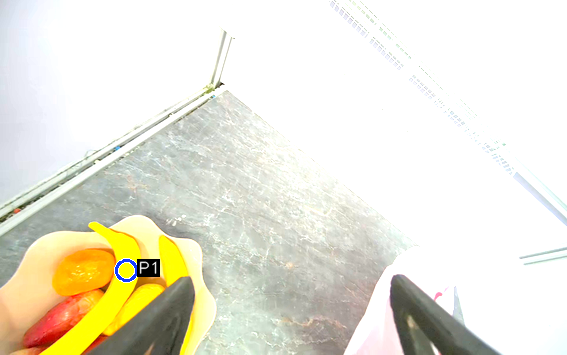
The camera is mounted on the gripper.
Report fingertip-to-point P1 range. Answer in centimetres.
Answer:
29.7 cm
